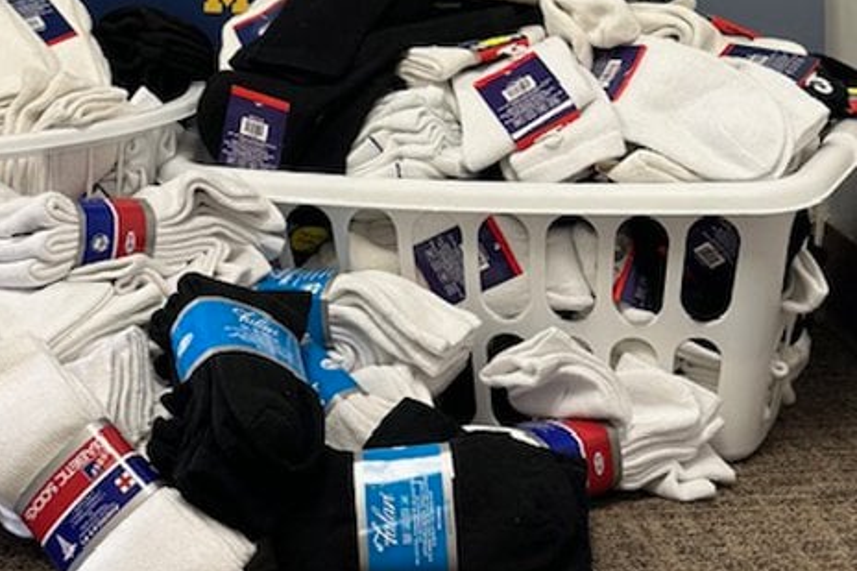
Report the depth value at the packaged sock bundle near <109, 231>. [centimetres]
Approximately 182.1 cm
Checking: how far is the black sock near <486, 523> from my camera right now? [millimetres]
Approximately 1661 mm
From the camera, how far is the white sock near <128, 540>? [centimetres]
Approximately 162.7 cm
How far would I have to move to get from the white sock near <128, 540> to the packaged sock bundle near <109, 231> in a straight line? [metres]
Approximately 0.268 m
